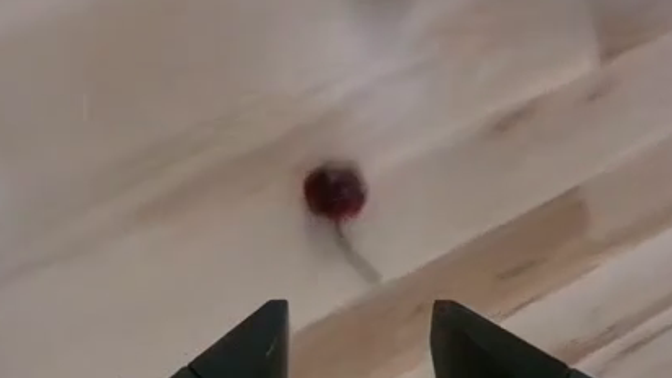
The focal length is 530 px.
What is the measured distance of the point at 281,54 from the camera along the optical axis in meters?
0.178

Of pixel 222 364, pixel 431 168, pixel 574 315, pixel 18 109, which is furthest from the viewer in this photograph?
pixel 574 315

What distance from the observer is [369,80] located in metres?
0.189

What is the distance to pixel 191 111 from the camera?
172mm

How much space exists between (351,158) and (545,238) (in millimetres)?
98

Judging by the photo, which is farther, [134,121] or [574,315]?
[574,315]

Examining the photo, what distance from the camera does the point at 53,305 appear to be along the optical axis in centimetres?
17.0

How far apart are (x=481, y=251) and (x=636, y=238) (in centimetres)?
8.4

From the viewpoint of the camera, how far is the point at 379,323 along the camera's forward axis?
21.2cm

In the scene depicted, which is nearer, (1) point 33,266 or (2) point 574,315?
(1) point 33,266

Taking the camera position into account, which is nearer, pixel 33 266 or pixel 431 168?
pixel 33 266

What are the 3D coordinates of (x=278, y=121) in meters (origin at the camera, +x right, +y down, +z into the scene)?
(-0.020, -0.023, 0.182)

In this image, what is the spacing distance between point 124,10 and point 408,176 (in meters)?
0.111

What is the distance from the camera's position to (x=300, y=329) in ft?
0.661

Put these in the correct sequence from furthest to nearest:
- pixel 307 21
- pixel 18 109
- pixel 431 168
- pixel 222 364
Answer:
pixel 431 168 → pixel 307 21 → pixel 18 109 → pixel 222 364

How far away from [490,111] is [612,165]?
6.8 cm

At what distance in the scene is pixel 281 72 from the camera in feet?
0.587

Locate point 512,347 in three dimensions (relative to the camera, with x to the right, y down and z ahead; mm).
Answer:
(28, 25, 81)

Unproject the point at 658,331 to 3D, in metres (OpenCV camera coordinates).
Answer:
(0.164, 0.073, 0.266)

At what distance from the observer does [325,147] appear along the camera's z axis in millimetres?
189

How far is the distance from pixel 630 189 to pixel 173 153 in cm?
19.7

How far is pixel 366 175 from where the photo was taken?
19.7cm

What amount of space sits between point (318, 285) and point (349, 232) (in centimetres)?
2.4
